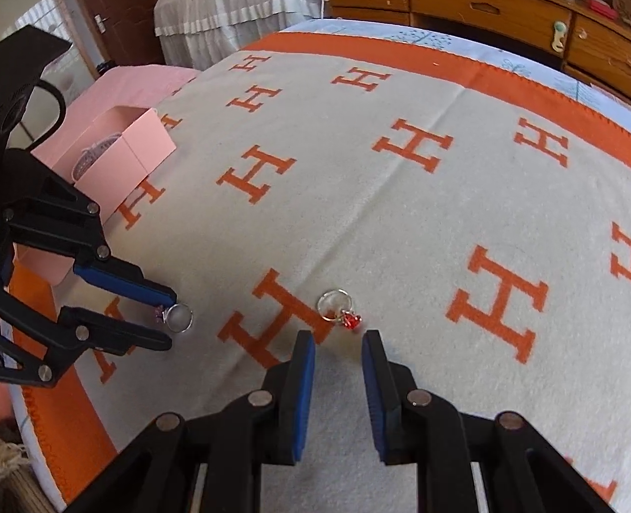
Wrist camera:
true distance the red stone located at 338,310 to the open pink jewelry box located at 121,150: 22 centimeters
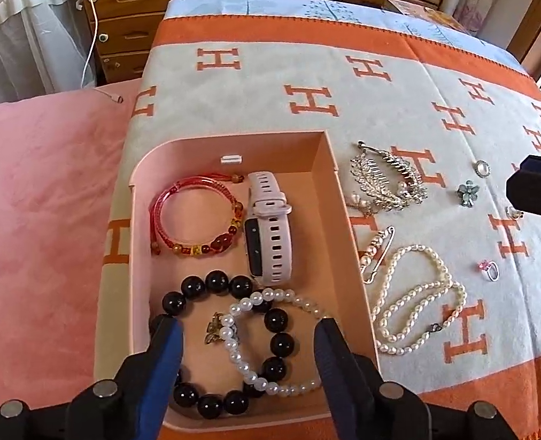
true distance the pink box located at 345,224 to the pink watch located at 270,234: 5 centimeters
